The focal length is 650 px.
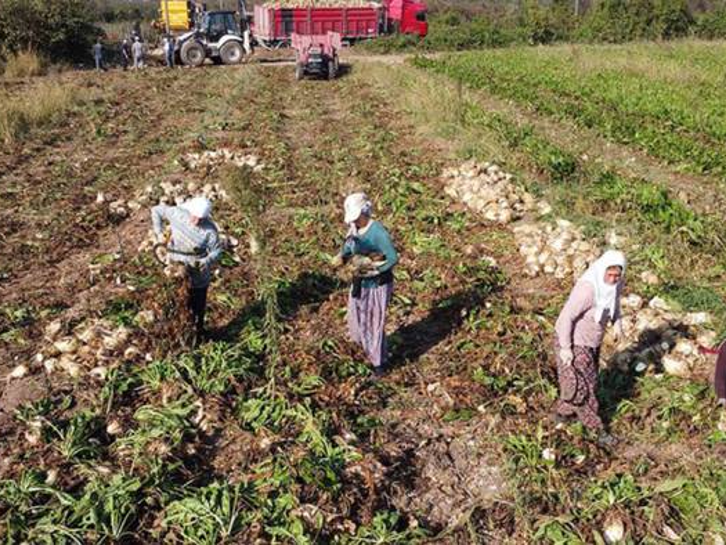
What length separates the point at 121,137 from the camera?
14.1 m

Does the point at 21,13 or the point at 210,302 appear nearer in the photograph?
the point at 210,302

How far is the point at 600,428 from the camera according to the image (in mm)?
4698

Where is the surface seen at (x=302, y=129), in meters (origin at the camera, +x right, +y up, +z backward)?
(-1.35, 3.19, -14.60)

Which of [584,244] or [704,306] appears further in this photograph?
[584,244]

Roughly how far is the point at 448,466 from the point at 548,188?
19.9ft

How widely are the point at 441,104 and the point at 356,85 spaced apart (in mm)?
7264

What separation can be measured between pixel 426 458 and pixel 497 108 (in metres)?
13.9

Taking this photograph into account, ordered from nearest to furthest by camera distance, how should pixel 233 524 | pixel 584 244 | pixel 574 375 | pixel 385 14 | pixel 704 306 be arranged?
pixel 233 524 < pixel 574 375 < pixel 704 306 < pixel 584 244 < pixel 385 14

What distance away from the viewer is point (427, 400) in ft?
17.2

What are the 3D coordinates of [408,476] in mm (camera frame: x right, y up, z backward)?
(310, -1380, -4415)

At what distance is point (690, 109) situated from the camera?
1496cm

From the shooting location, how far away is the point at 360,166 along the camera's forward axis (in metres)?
11.2

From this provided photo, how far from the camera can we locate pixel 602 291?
14.0 feet

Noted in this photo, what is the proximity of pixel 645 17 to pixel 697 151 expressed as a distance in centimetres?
3242

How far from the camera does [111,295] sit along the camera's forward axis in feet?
22.1

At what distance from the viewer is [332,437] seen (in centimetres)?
462

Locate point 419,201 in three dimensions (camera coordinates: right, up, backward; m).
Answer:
(0.83, 1.03, -9.47)

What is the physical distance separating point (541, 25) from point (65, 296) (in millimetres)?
38108

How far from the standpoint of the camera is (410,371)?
222 inches

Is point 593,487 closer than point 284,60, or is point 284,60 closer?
point 593,487

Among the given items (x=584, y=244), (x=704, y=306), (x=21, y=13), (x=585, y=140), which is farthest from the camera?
(x=21, y=13)

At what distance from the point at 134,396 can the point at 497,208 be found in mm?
5418
